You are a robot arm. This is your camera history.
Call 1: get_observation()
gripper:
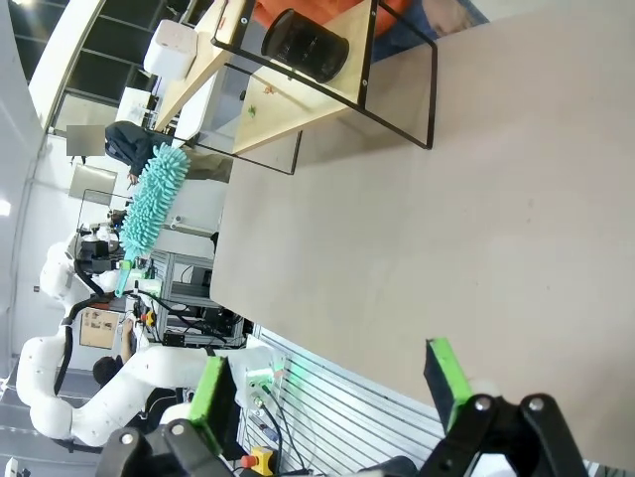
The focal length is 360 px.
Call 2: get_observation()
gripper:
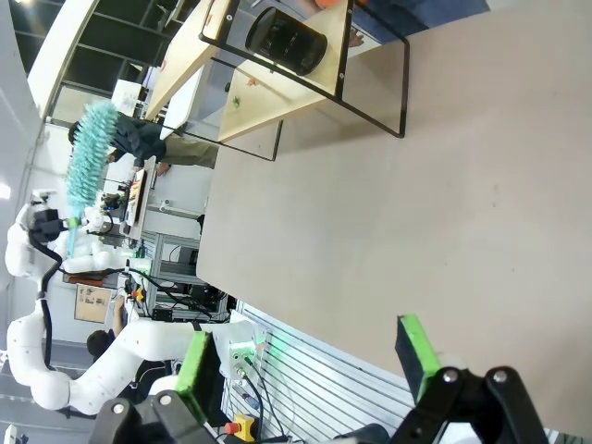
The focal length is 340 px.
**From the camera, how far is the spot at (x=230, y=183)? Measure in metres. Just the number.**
1.026

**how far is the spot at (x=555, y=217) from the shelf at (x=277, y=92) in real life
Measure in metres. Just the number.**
0.483

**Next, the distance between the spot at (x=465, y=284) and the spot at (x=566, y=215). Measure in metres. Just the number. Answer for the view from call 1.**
0.161

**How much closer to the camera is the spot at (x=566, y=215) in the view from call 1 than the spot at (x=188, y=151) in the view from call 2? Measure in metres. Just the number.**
2.240

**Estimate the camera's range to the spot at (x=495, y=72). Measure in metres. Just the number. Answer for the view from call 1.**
0.442

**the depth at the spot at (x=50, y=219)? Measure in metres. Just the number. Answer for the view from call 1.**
4.409

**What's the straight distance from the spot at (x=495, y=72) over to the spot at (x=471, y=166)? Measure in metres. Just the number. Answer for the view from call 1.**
0.155

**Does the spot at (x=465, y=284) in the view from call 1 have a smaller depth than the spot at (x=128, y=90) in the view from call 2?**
yes

